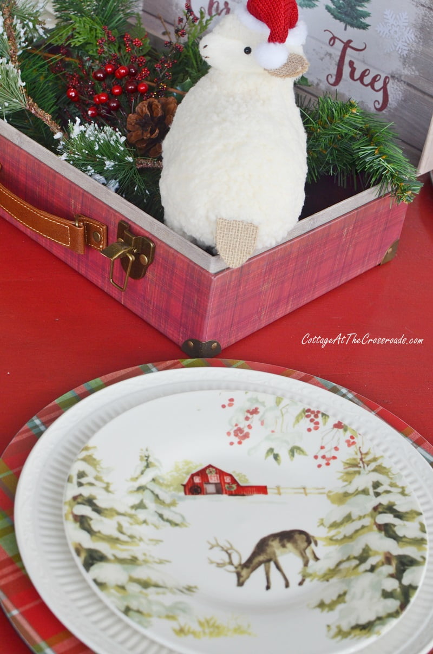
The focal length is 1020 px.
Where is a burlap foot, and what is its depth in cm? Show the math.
Location: (235, 241)
Endpoints: (234, 220), (237, 267)
Span in the image = √((237 − 234)² + (267 − 220)²) = 47 px
Physical span ≈ 3.4 cm
Distance = focal length × physical span ÷ span in the image = 1020 × 3.4 ÷ 47 = 73.8 cm
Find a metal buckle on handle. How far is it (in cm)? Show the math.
Location: (129, 255)
Endpoints: (125, 289), (128, 223)
Span in the image = √((128 − 125)² + (289 − 223)²) = 66 px
Physical span ≈ 5.2 cm
Distance = focal length × physical span ÷ span in the image = 1020 × 5.2 ÷ 66 = 80.4 cm
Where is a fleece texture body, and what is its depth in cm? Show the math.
Location: (235, 148)
Endpoints: (213, 246), (238, 22)
Span in the image = √((238 − 213)² + (246 − 22)²) = 225 px
Physical span ≈ 16.4 cm
Distance = focal length × physical span ÷ span in the image = 1020 × 16.4 ÷ 225 = 74.3 cm
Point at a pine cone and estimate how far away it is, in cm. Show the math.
Location: (151, 124)
Endpoints: (138, 151), (163, 97)
Span in the image = √((163 − 138)² + (151 − 97)²) = 60 px
Physical span ≈ 5.1 cm
Distance = focal length × physical span ÷ span in the image = 1020 × 5.1 ÷ 60 = 86.7 cm
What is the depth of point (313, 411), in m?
0.71
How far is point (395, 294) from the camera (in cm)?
91.5
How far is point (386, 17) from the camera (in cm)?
95.4
